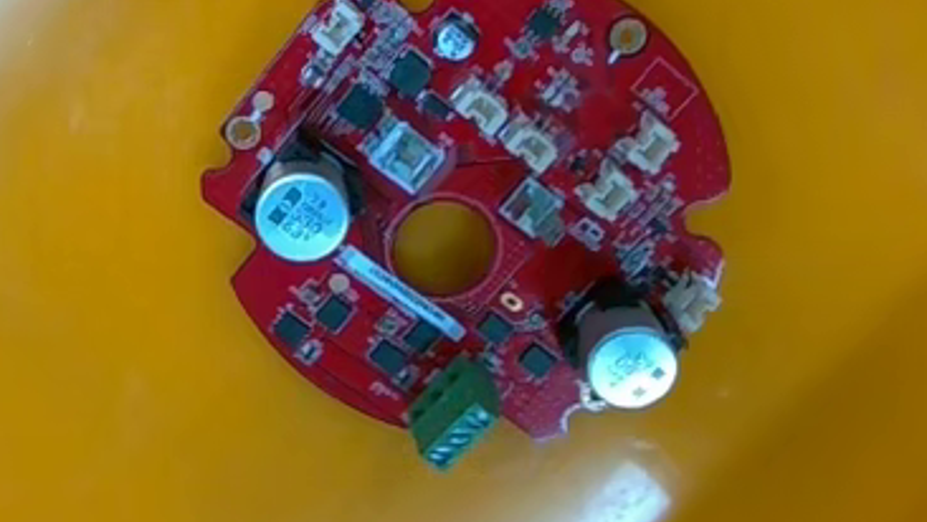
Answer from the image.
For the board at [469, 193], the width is 9 cm.
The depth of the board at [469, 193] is 18 cm.
